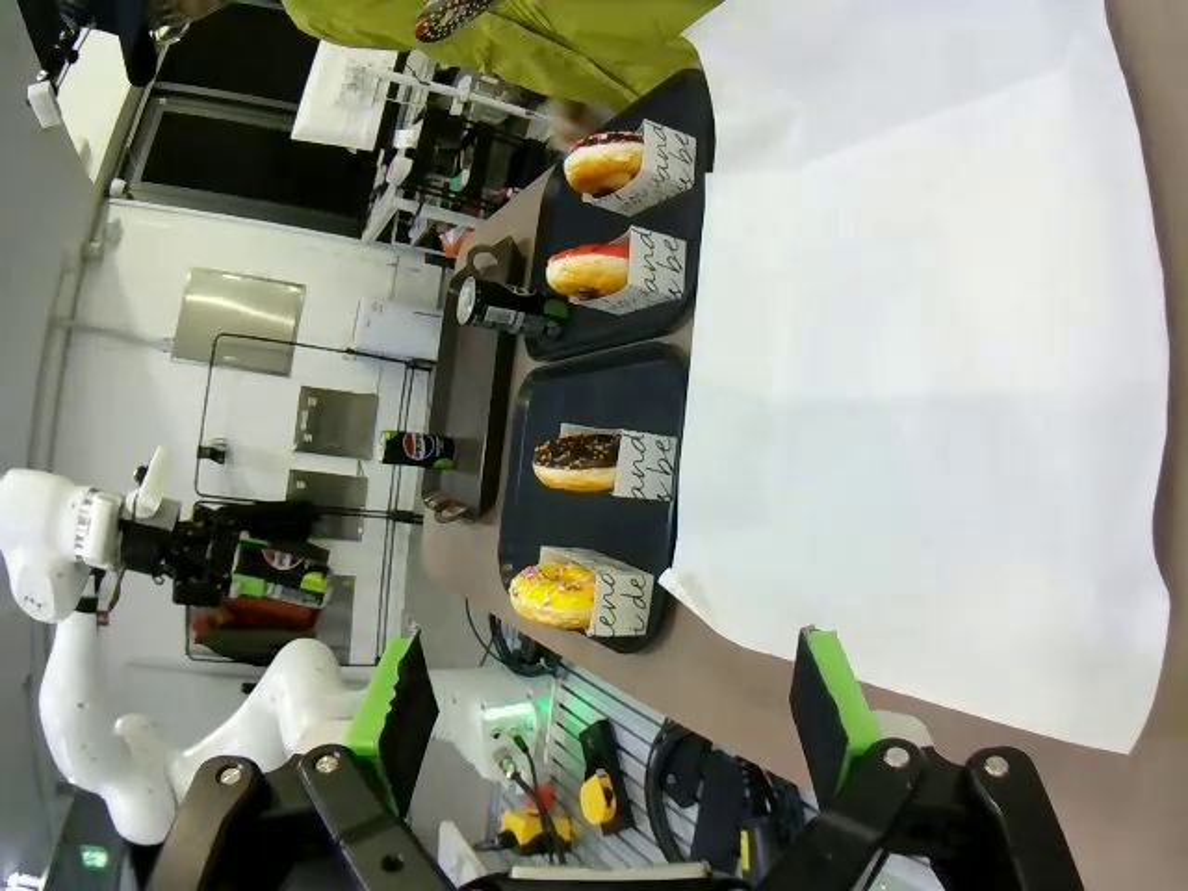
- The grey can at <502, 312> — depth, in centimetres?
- Approx. 68.3 centimetres.
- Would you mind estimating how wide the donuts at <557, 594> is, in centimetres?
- Approx. 5.4 centimetres.
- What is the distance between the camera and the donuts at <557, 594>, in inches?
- Approx. 21.7 inches.
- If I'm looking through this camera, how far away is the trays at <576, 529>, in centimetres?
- Approx. 66.5 centimetres.
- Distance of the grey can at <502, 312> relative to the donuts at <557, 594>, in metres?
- Approx. 0.303 metres.
